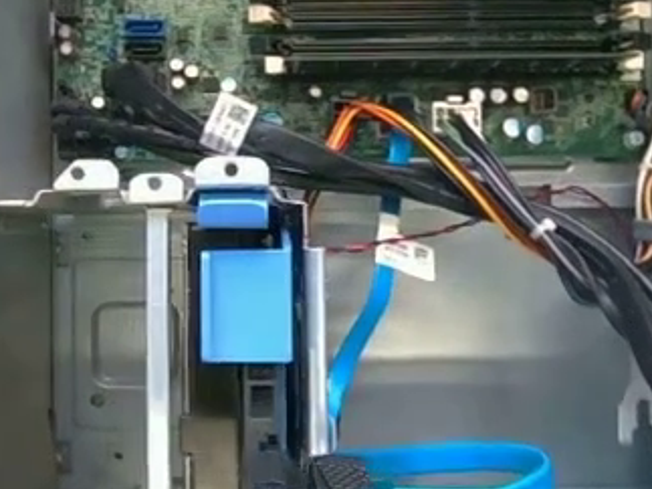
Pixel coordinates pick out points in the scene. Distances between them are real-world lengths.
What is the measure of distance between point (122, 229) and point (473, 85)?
157 millimetres

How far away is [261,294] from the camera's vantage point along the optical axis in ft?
0.61

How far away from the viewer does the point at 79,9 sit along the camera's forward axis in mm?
310

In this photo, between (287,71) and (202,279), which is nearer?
(202,279)

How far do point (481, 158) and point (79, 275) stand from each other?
0.17 meters

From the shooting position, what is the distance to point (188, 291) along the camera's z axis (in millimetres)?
190

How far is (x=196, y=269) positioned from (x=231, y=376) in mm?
27

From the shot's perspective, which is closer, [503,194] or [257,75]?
[503,194]

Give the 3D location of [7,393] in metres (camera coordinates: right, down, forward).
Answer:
(-0.106, 0.049, 0.260)

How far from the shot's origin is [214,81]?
322 millimetres

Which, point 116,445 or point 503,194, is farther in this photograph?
point 116,445

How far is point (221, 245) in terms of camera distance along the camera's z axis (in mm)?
188

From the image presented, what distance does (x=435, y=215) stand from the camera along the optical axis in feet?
0.97

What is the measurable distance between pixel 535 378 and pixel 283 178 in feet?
0.52

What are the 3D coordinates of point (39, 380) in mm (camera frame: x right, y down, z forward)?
(-112, 53, 307)

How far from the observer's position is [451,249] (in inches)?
13.94

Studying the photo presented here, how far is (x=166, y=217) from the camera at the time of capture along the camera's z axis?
0.616 ft

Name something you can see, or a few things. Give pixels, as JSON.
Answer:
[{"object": "looped light-blue flat cable", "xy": [453, 477]}]
